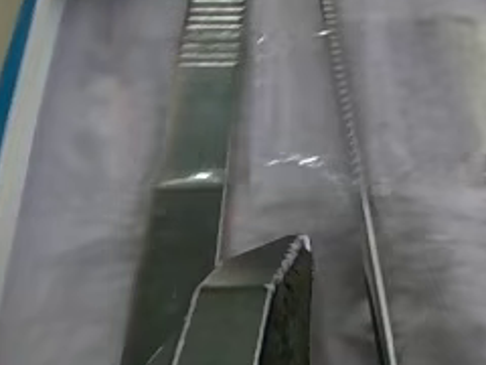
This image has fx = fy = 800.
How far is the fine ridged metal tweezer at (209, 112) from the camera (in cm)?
11.9
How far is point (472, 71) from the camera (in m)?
0.125
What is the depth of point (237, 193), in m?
0.113
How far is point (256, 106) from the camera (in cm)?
12.2
